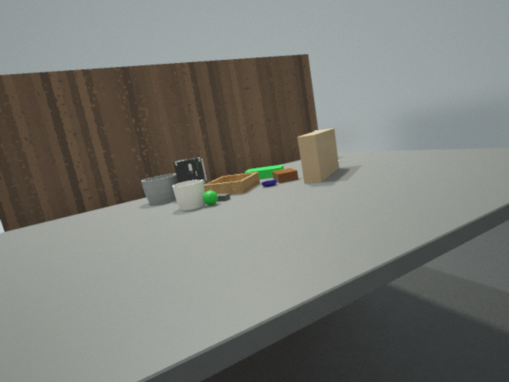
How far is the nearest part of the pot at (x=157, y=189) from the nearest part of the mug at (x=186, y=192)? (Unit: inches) 4.4 inches
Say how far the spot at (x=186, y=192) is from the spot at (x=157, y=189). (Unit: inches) 8.5 inches
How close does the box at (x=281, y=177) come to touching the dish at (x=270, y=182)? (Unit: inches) 0.3 inches
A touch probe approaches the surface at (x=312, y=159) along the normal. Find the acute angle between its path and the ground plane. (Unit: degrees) 0 degrees
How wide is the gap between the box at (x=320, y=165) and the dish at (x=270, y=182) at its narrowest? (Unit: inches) 3.8 inches
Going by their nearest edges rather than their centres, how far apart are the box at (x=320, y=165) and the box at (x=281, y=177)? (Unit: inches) 1.8 inches
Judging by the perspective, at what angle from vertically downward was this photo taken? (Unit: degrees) 79 degrees
